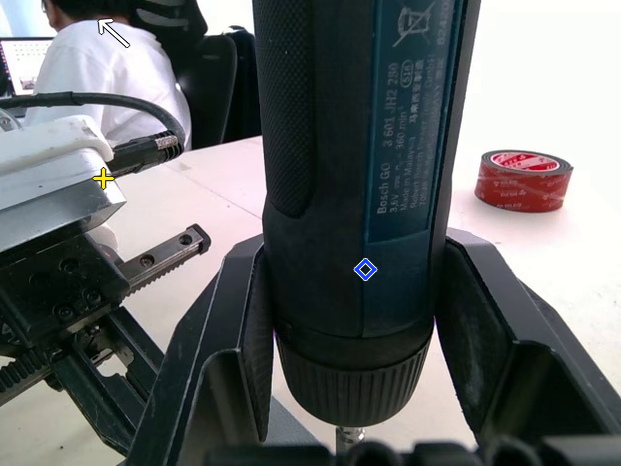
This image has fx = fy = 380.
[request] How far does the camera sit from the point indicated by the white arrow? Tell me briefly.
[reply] Estimated at 0.852 meters.
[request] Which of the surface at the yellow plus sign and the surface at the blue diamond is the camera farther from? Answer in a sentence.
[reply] My answer is the surface at the yellow plus sign.
